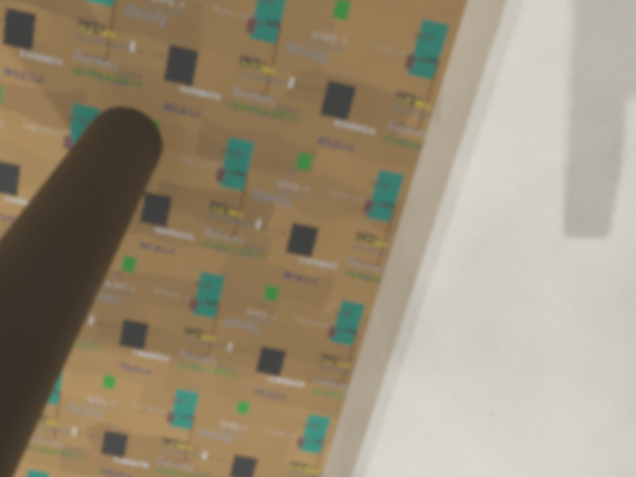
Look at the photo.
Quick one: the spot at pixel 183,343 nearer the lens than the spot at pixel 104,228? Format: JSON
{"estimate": false}
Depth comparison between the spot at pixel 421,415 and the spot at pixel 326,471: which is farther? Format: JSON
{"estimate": "spot at pixel 326,471"}
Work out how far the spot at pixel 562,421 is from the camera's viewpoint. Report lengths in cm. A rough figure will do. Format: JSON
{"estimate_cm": 16}
